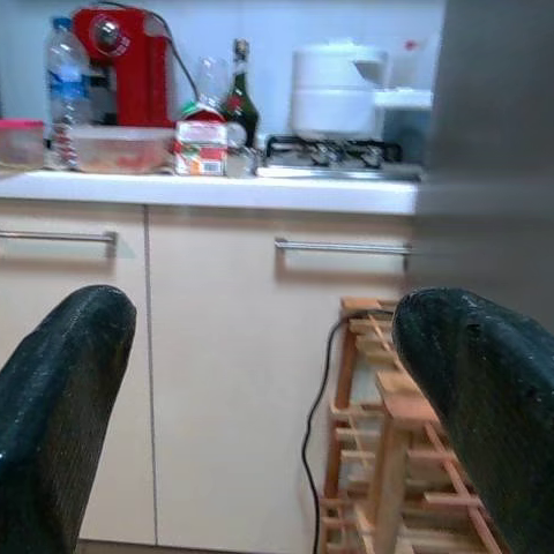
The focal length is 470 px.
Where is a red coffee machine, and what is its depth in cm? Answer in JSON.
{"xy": [126, 40], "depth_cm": 82.9}
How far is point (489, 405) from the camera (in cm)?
7.3
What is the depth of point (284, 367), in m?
0.734
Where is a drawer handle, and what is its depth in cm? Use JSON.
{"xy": [282, 245], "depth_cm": 66.0}
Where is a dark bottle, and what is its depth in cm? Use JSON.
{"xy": [239, 109], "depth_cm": 82.6}
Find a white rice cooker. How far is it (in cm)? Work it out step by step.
Location: (341, 97)
Edge pixels: (361, 45), (361, 137)
Size in the image = 137 - 45 = 92 px
Real size ~ 14.9 cm
Distance = focal length * real size / size in the image = 470 * 14.9 / 92 = 76.1 cm
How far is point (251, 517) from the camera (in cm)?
84.6
